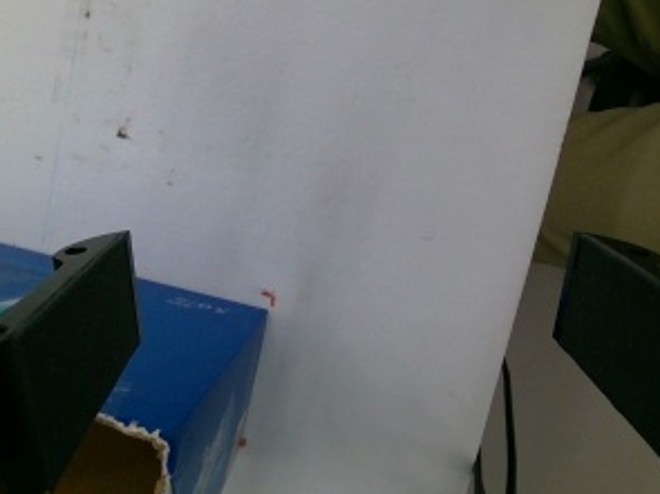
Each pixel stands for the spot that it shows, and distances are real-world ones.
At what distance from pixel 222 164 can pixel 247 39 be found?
0.248 ft

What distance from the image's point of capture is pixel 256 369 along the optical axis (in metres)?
0.297

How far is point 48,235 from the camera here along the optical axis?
0.986 feet

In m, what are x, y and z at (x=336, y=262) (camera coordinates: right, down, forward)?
(0.003, 0.009, 0.294)

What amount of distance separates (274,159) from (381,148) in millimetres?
64

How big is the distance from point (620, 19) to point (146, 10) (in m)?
0.398

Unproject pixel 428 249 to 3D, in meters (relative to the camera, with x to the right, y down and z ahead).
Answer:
(0.058, 0.001, 0.292)

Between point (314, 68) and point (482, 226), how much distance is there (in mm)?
136

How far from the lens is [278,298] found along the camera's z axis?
29.8 cm

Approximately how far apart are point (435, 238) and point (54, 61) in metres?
0.258

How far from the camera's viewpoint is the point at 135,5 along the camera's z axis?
0.286 metres

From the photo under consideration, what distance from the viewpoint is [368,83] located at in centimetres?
28.5

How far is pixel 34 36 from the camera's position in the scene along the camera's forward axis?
290 mm

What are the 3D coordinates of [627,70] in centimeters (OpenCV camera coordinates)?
(29.1, -17.4, 48.9)

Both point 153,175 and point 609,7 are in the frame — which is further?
point 609,7

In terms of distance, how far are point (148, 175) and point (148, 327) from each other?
0.113m

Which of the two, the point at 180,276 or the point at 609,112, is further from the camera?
the point at 609,112

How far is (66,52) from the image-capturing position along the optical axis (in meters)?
0.290

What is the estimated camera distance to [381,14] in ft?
0.923

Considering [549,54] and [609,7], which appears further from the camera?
[609,7]

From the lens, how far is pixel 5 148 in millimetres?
297
